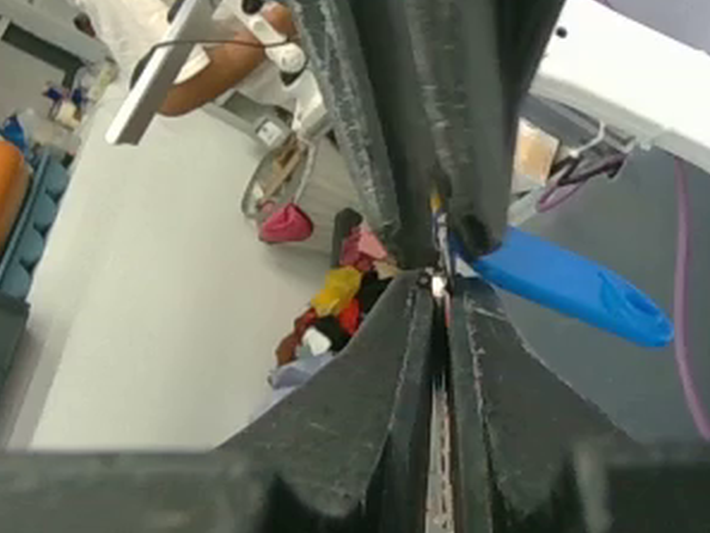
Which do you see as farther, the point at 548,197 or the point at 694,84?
the point at 548,197

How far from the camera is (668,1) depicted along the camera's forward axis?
76.3cm

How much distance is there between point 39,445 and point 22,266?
46.9cm

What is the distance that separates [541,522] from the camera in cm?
4.4

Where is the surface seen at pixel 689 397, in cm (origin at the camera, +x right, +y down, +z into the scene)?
(24.6, 9.7, 68.2)

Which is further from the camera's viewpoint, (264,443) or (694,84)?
(694,84)

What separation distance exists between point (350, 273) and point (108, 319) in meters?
0.660

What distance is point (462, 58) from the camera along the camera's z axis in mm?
133

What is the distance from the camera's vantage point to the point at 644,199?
0.820m

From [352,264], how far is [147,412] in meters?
0.702

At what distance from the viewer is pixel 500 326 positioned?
0.117 m

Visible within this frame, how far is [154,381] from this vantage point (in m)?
2.536

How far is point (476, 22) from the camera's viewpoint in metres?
0.135

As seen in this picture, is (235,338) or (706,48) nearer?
(706,48)

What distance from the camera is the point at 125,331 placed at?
8.385ft

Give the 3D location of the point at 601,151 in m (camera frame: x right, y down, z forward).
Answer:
(0.234, -0.109, 0.872)

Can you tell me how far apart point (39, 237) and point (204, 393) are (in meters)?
0.593
